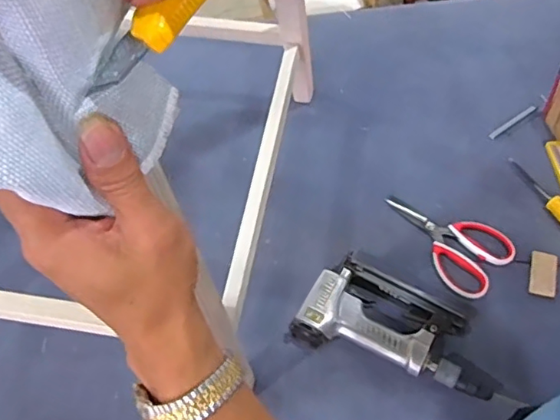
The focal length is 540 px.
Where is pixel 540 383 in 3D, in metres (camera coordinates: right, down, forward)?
(0.331, 0.220, 0.673)

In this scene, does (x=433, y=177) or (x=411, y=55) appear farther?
(x=411, y=55)

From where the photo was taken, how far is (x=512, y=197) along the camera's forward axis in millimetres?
798

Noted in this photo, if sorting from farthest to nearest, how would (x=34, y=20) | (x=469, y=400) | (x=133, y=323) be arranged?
(x=469, y=400), (x=133, y=323), (x=34, y=20)

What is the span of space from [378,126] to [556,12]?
0.41 meters

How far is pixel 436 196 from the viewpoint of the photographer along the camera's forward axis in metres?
0.82

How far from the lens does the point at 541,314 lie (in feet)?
2.34

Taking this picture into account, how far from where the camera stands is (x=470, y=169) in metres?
0.84

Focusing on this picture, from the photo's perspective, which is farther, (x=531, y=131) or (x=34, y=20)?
(x=531, y=131)

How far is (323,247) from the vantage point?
79.0 cm

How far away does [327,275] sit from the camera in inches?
28.63

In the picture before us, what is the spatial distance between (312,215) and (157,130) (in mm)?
548

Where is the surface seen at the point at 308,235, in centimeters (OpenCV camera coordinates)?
(4.3, 3.7, 80.0)

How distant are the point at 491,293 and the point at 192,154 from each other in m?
0.50

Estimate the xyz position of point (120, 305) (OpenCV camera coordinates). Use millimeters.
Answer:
(-79, 47, 281)

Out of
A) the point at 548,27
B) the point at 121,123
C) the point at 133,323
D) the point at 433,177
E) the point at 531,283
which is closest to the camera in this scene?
the point at 121,123

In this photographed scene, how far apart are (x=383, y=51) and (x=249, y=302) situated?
519mm

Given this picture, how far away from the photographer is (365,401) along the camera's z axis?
687mm

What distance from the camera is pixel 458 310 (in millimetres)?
706

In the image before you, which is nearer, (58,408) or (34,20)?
(34,20)

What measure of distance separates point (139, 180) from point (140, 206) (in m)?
0.01

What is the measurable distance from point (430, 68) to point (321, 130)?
236mm

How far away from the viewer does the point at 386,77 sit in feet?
3.11
